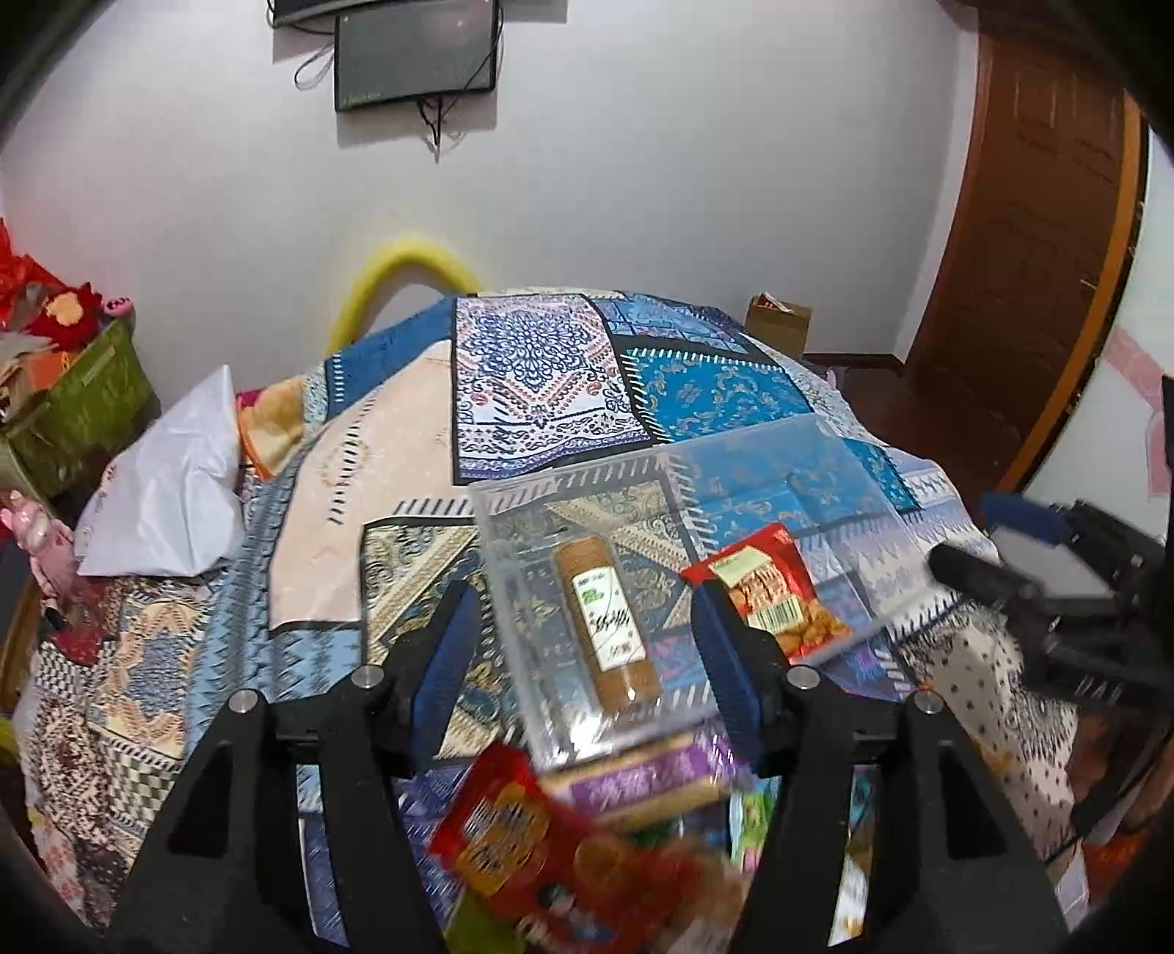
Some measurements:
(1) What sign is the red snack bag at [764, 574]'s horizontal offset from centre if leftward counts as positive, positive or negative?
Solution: negative
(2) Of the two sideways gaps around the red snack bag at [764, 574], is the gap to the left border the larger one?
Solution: yes
